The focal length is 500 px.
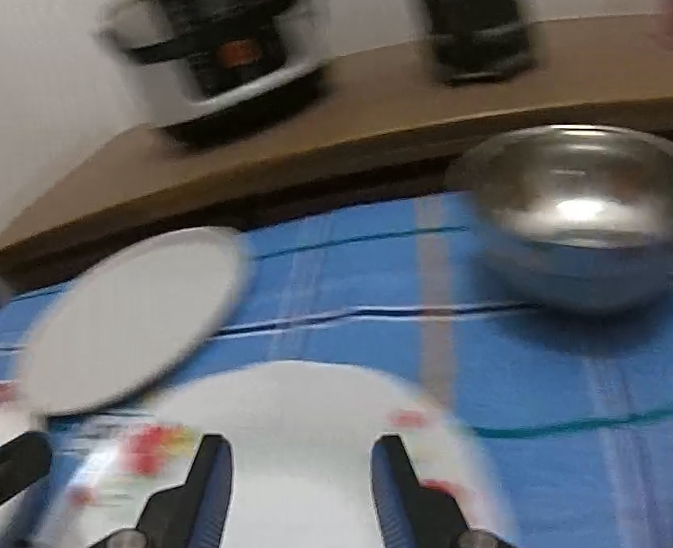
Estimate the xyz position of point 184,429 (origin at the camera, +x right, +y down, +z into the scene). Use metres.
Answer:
(-0.067, 0.068, 0.205)

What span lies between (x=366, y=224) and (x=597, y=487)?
232mm

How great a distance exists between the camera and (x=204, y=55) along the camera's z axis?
1.359 feet

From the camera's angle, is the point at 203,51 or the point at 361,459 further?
the point at 203,51

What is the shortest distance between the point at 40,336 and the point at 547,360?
1.171 ft

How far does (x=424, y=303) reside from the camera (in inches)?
10.38

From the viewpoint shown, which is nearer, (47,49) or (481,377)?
(481,377)

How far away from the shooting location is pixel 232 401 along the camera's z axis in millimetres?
209

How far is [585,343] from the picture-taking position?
8.43 inches

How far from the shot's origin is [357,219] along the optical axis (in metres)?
0.35

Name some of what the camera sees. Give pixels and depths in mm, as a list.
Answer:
- rice cooker (221, 30): 404 mm
- grey plate (140, 338): 310 mm
- blue checked cloth (594, 363): 203 mm
- steel bowl (578, 225): 256 mm
- wooden shelf (392, 119): 383 mm

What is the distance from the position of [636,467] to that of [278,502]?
0.473ft

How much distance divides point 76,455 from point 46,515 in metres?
0.04

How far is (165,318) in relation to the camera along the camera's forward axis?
32.1 centimetres

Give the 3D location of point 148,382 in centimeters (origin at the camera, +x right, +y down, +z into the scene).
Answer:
(-11.0, 6.3, 27.2)

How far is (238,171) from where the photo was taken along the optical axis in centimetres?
39.6

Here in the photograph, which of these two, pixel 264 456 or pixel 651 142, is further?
pixel 651 142

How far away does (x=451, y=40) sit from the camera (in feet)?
1.30
